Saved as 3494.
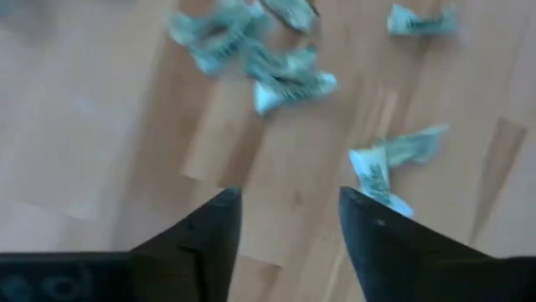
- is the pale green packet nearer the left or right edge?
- right
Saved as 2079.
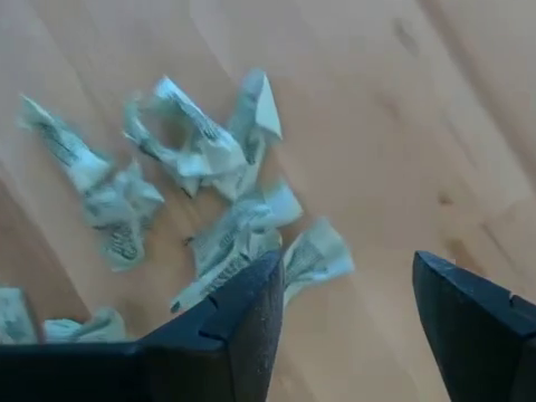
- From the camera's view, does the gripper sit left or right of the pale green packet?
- right
